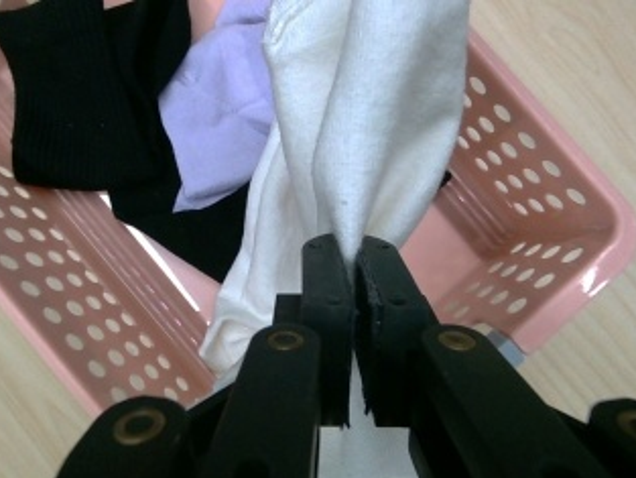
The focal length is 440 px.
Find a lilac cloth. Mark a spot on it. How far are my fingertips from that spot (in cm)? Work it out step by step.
Where the fingertips would meet: pixel (340, 269), depth ≈ 11.2 cm
Lilac cloth: pixel (216, 96), depth ≈ 23.6 cm
Forward = object depth - fingertip depth = 23.6 - 11.2 = 12.4 cm
Right of the fingertips ≈ -5.7 cm
Down from the fingertips ≈ -8.5 cm
Distance = √(forward² + right² + down²) = √(12.4² + (-5.7)² + (-8.5)²) = 16.1 cm
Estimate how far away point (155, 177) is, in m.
0.240
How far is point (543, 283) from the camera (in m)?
0.179
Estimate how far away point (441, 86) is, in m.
0.118
